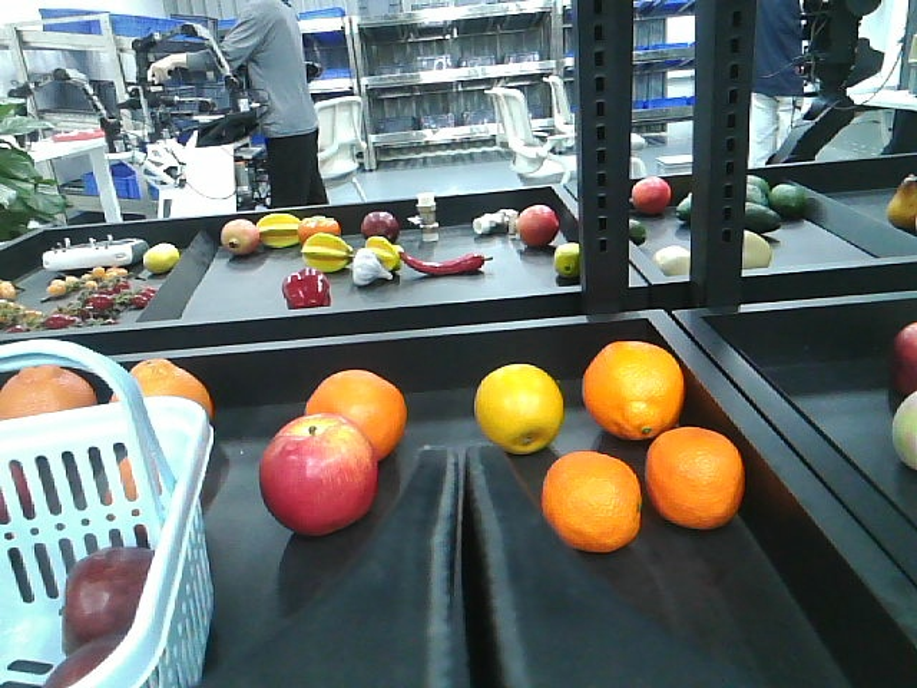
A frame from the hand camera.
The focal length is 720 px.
Which side edge, right or left, could the red apple reach with the shorter sideways trip?
[A] left
[B] right
[A] left
Would the centre of the photo get closer to the red apple if the red apple were nudged slightly rightward?
[A] no
[B] yes
[B] yes
